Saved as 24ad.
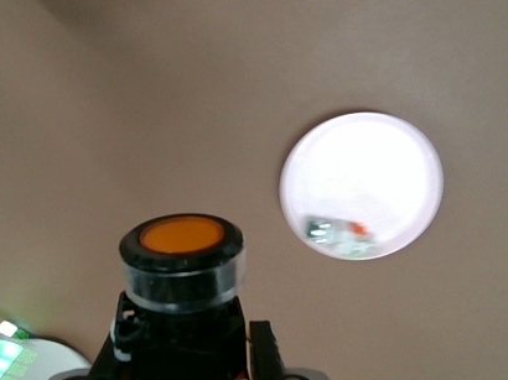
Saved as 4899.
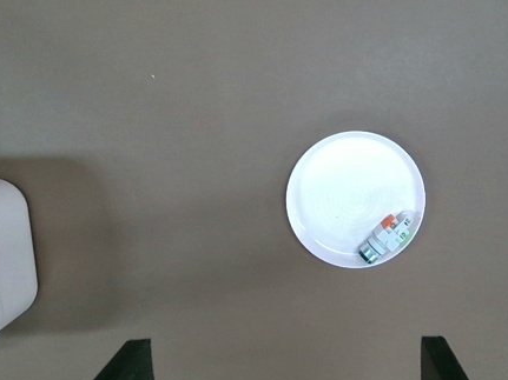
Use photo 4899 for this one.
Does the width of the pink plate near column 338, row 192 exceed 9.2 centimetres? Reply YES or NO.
YES.

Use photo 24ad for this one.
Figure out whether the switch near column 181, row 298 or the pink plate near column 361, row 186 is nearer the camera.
The switch.

